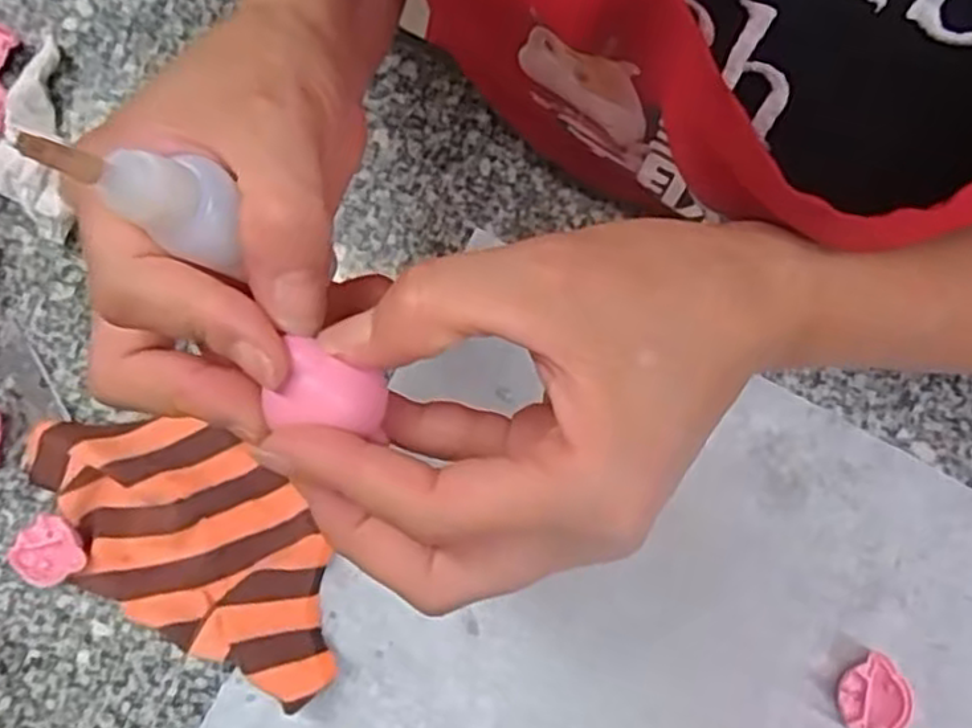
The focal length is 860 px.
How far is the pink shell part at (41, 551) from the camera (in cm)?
37.5
